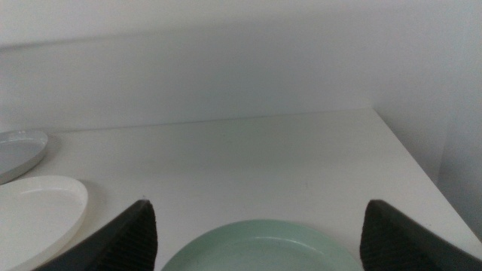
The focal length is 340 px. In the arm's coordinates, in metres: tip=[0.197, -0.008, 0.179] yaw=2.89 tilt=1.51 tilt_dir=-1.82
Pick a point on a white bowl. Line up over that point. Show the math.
White bowl: at (34, 214)
Where the gripper would land: below the image
Error right in the image ~ -0.286 m
Error up in the image ~ 0.258 m
Image right, in the arm's axes = (cos(yaw), sin(yaw)) = (cos(2.89), sin(2.89)) = (-0.969, 0.249)
Image up, in the arm's axes = (-sin(yaw), cos(yaw)) = (-0.249, -0.969)
Move = error right * image right + error up * image up = -0.286 * (-0.969, 0.249) + 0.258 * (-0.249, -0.969) = (0.213, -0.321) m
Goal = tip + move = (0.197, -0.008) + (0.213, -0.321) = (0.410, -0.329) m
Distance to move = sqrt(0.213**2 + (-0.321)**2) = 0.385 m
Lined up before the move (within 0.02 m)? 0.385 >= 0.02, so no
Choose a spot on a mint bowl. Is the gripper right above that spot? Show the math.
Mint bowl: at (260, 248)
Where the gripper would land: below the image
Error right in the image ~ -0.004 m
Error up in the image ~ 0.176 m
Image right, in the arm's axes = (cos(yaw), sin(yaw)) = (cos(2.89), sin(2.89)) = (-0.969, 0.249)
Image up, in the arm's axes = (-sin(yaw), cos(yaw)) = (-0.249, -0.969)
Move = error right * image right + error up * image up = -0.004 * (-0.969, 0.249) + 0.176 * (-0.249, -0.969) = (-0.040, -0.172) m
Goal = tip + move = (0.197, -0.008) + (-0.040, -0.172) = (0.157, -0.180) m
Distance to move = sqrt((-0.040)**2 + (-0.172)**2) = 0.177 m
Lined up (within 0.02 m)? 0.177 >= 0.02, so no
